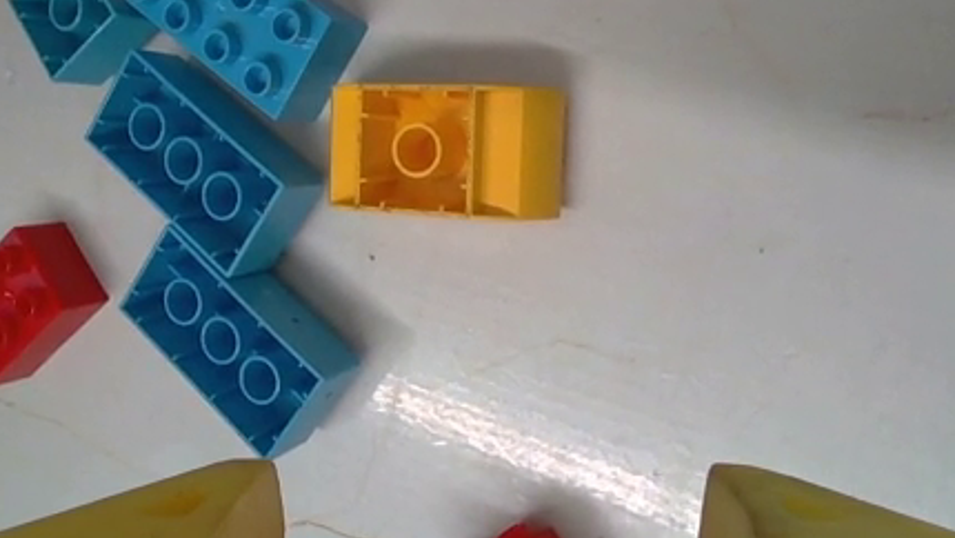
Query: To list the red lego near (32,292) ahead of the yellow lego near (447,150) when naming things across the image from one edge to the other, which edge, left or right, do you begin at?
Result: left
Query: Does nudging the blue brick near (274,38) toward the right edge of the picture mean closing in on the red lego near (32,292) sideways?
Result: no
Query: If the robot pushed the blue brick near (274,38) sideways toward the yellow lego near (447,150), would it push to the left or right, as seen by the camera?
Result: right
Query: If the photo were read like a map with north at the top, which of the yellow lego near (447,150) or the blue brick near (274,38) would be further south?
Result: the yellow lego
